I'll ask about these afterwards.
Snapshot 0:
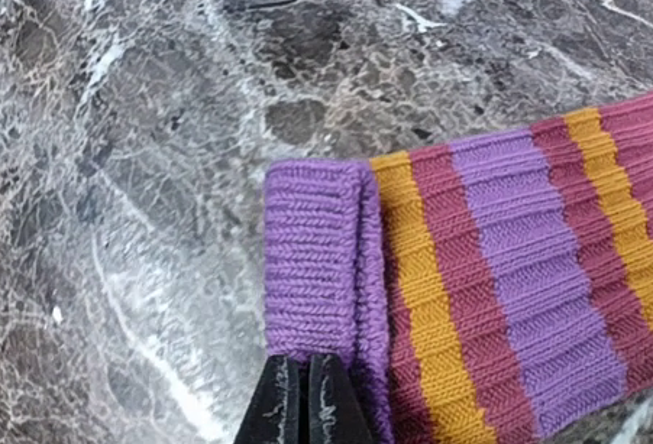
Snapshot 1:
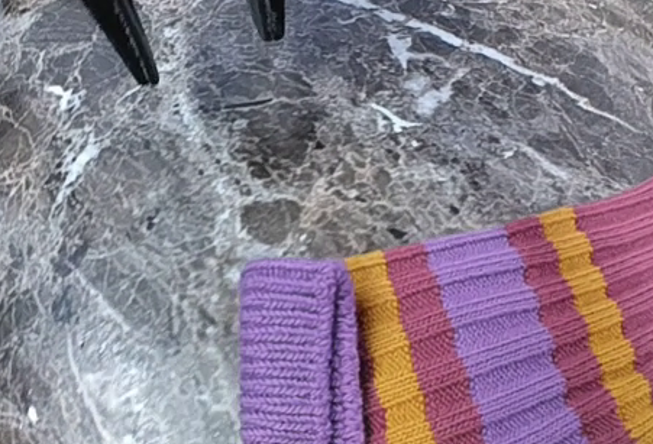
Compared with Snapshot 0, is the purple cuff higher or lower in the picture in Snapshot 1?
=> lower
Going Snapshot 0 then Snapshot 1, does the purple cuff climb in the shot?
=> no
